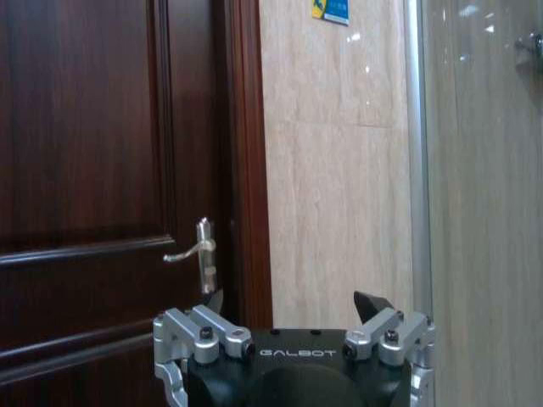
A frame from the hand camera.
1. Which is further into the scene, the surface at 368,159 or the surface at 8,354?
surface at 368,159
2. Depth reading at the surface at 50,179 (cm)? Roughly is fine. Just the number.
57
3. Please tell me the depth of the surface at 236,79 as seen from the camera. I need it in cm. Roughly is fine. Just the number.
63
